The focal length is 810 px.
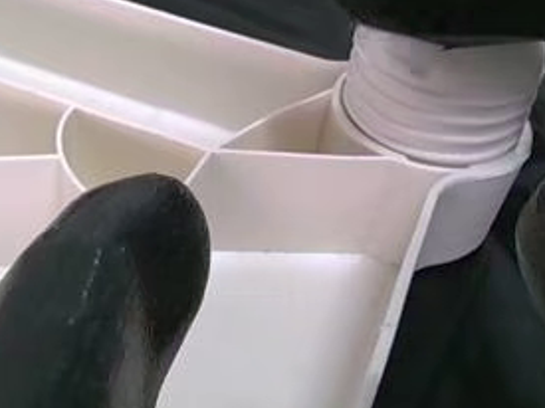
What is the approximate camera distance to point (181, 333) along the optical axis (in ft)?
0.302

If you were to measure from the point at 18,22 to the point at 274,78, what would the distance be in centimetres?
8.4

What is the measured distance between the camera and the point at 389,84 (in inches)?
8.01

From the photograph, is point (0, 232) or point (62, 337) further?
point (0, 232)

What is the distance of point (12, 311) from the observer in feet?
0.216

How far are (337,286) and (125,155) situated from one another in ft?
0.202

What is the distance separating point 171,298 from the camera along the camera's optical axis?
0.282 feet

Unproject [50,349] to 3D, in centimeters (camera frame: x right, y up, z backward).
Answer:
(-1.7, -1.1, -6.2)

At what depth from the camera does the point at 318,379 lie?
17.5 centimetres

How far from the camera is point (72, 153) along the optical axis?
201mm

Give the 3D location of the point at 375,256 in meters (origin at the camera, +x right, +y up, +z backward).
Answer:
(0.027, -0.014, -0.211)

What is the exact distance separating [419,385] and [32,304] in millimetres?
138

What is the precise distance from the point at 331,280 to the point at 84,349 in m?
0.142

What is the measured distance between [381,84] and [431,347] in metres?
0.067

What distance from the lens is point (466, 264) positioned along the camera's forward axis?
22.4 cm

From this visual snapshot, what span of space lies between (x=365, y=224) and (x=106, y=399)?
0.150 meters

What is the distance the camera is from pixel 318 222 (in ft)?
0.674

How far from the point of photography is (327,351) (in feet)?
0.598

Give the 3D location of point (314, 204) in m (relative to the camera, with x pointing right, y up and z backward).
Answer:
(0.010, 0.000, -0.203)
